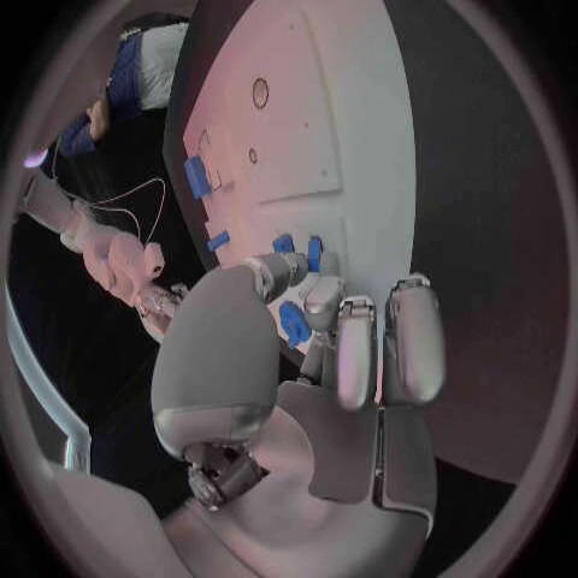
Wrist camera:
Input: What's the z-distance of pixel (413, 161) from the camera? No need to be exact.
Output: 7 cm.
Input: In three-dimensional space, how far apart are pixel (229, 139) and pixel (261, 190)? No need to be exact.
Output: 7 cm.
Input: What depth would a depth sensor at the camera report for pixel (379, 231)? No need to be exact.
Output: 10 cm.
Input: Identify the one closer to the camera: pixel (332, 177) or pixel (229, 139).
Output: Pixel (332, 177).
